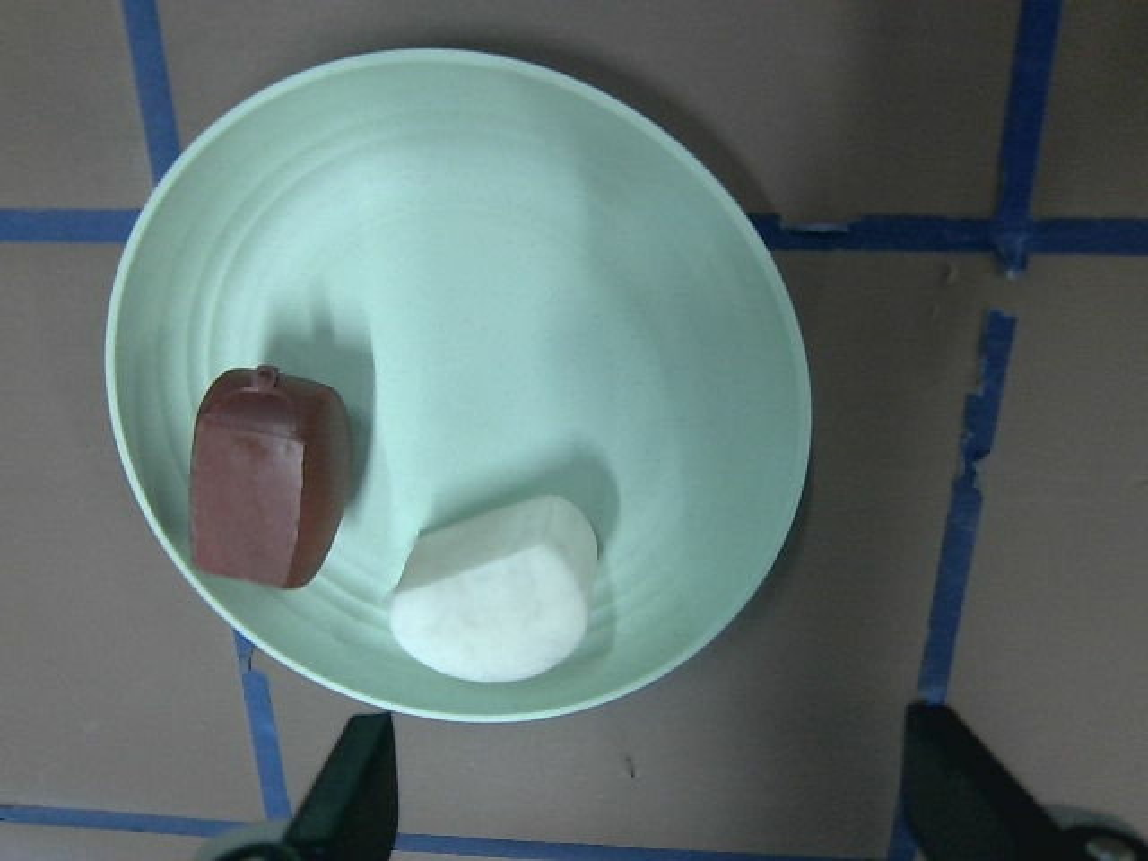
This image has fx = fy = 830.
Suppose the brown bun located at (269, 476) gets packed so it sits right over the white bun located at (494, 587). In the photo, does the brown bun located at (269, 476) move left or right?
Answer: right
If the wrist camera were rolled a half turn about its viewing axis before the shot, which side of the brown bun located at (269, 476) would the white bun located at (494, 587) appear on, right or left?
Answer: left
